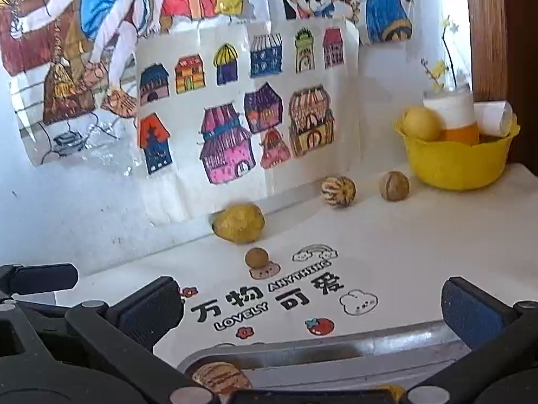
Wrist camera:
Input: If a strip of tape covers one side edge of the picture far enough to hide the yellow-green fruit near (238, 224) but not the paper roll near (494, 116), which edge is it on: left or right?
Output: Left.
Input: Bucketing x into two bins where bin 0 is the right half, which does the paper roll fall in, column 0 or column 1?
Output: Column 0.
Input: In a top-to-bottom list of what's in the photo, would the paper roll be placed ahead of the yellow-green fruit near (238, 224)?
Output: Yes.
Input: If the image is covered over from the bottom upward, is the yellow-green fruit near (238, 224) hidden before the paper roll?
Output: Yes.
